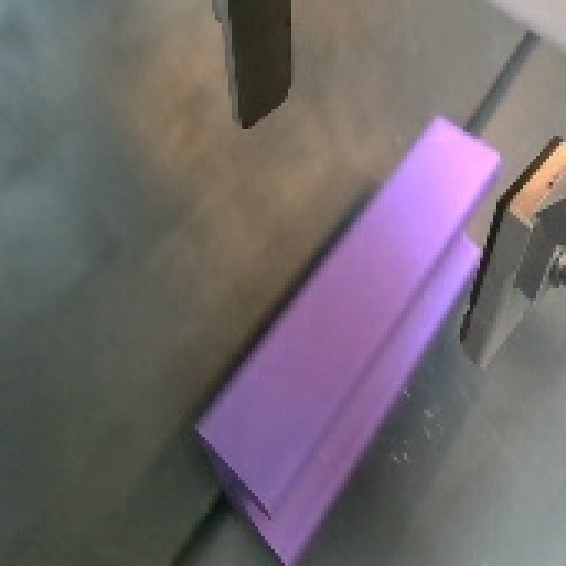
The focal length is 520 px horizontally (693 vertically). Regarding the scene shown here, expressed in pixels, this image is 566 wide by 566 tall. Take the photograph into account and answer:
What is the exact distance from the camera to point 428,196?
214mm

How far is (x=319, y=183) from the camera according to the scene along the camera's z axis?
0.251m

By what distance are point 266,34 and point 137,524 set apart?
0.143 metres

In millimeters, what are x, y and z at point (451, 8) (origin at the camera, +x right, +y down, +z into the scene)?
(101, -123, 303)

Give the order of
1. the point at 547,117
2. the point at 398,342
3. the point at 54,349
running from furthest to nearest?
the point at 547,117
the point at 398,342
the point at 54,349

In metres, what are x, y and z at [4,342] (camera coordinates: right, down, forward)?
(-0.096, 0.016, 0.188)

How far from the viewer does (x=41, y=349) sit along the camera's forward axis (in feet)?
0.632

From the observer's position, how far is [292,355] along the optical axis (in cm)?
18.6

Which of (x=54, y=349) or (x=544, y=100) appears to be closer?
(x=54, y=349)

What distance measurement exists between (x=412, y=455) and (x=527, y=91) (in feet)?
0.676

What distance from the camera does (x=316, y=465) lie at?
0.206 metres

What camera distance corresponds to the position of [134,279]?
20.9 cm

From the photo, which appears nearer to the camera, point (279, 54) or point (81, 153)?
point (279, 54)

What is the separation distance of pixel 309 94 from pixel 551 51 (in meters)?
0.195

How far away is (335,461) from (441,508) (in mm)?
48

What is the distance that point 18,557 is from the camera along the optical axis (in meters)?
0.184

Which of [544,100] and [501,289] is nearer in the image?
[501,289]

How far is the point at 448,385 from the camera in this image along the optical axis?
23.8 centimetres

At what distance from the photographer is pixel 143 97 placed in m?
0.217

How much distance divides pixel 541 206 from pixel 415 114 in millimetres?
187

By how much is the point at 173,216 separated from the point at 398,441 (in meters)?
0.122

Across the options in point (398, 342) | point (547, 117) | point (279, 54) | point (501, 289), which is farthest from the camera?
point (547, 117)

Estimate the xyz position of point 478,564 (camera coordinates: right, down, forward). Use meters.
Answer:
(0.079, 0.085, 0.200)
